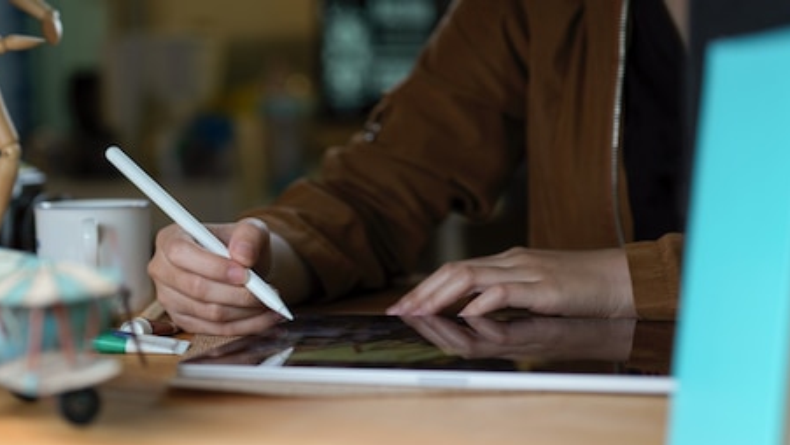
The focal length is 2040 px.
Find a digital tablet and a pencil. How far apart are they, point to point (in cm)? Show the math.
Digital tablet: at (444, 354), depth ~ 104.4 cm
Pencil: at (191, 226), depth ~ 117.1 cm
Difference across the image ~ 14.8 cm
Depth difference = 117.1 - 104.4 = 12.7 cm
Straight-line distance = sqrt(difference across the image**2 + depth difference**2) = sqrt(14.8**2 + 12.7**2) = 19.5 cm
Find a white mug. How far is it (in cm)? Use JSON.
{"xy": [100, 239], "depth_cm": 128.9}
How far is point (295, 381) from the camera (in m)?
0.996
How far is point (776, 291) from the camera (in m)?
0.802
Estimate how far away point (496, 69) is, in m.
1.658
